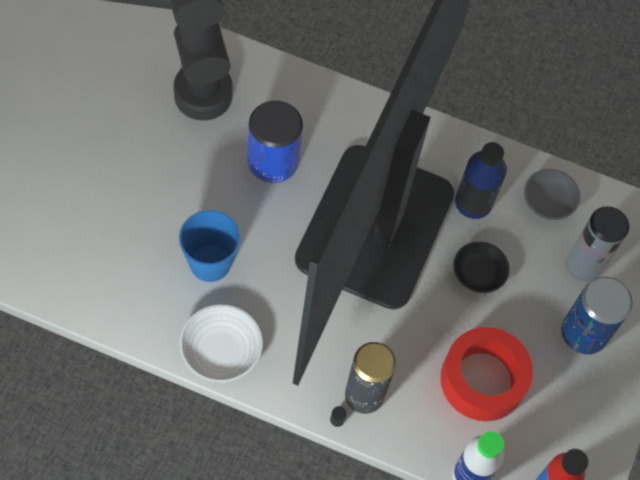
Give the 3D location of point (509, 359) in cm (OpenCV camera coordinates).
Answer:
(25.2, 15.9, 171.2)

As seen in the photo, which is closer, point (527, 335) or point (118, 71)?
point (527, 335)

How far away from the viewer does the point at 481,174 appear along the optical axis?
1728mm

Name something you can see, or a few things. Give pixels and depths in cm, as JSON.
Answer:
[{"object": "bowl", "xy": [221, 343], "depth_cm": 171.8}, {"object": "cap", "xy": [338, 416], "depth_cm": 166.0}]

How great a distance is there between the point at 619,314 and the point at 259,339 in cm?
46.7

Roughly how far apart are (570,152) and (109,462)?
1.187 meters

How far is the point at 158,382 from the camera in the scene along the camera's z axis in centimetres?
252.7

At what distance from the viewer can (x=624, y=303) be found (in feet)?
5.423

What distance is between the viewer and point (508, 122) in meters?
2.837

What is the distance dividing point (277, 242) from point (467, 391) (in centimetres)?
34.0

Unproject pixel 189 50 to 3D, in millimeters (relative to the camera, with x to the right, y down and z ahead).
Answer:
(-176, -256, 1739)

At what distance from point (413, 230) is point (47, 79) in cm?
57.8

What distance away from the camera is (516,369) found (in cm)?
169.4

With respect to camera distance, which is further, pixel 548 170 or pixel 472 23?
pixel 472 23

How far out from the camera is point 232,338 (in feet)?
5.650

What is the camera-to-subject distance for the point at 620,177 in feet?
9.175

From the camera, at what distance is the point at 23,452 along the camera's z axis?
8.034 feet

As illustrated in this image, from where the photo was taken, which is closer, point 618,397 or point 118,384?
point 618,397
